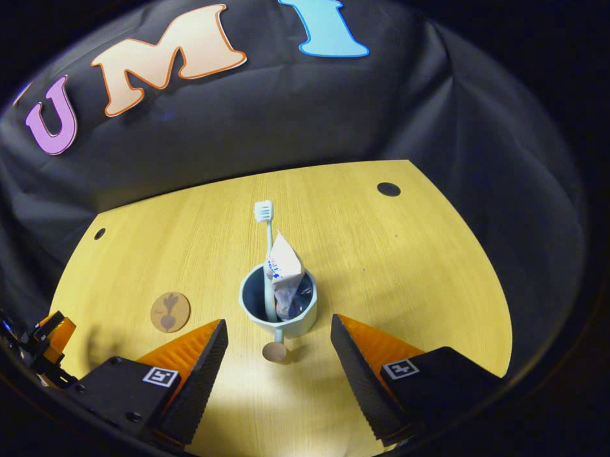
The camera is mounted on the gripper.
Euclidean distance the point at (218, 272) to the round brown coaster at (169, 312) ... 11 centimetres
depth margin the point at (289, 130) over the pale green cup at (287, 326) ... 28 centimetres
